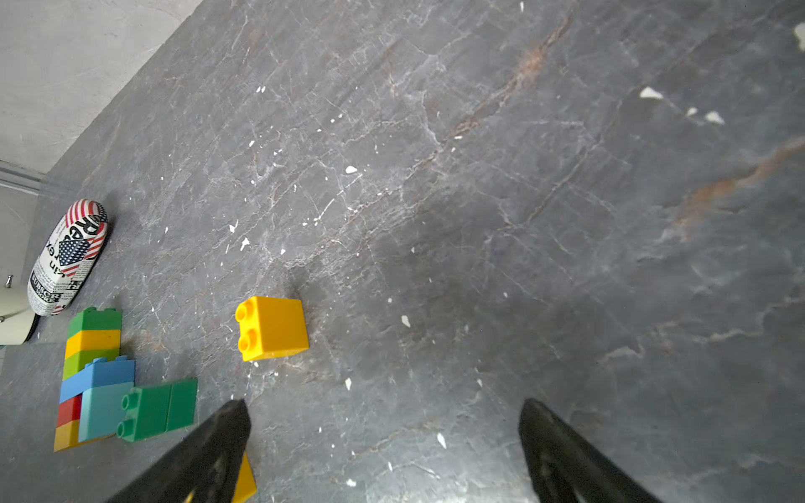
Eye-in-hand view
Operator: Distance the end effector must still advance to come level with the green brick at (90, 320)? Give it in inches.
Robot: 6.3 inches
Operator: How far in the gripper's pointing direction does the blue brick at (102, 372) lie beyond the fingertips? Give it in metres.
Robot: 0.118 metres
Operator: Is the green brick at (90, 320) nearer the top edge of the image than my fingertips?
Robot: yes
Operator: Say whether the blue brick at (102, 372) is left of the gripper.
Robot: yes
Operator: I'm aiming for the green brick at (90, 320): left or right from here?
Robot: left
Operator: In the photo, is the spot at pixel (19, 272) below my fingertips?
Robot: no
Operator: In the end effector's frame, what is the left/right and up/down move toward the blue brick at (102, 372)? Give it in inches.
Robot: left 10.3 inches, down 4.7 inches
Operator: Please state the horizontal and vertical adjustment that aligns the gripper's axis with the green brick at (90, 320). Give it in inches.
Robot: left 11.9 inches, down 3.8 inches
